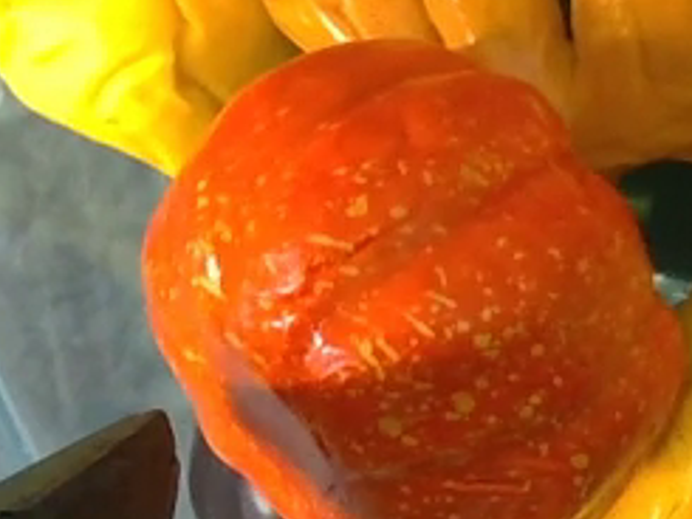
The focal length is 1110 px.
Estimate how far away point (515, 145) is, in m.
0.127
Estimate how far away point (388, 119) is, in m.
0.122
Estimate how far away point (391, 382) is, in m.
0.115
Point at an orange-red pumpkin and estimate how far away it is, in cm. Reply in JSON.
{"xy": [413, 325], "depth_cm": 11.5}
